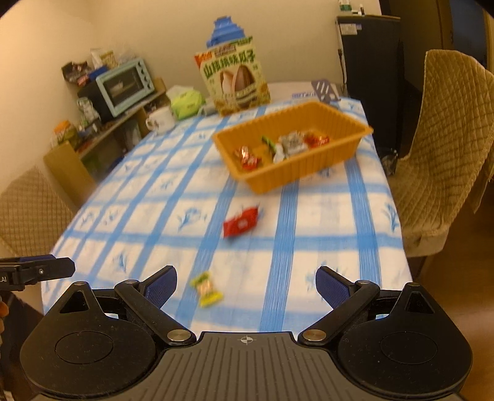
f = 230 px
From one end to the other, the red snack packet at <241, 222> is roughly 6.3 centimeters.
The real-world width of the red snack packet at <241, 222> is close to 3.0 centimeters.
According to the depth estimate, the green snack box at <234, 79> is 66.6 centimeters from the camera.
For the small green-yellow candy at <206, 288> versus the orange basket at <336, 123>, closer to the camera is the small green-yellow candy.
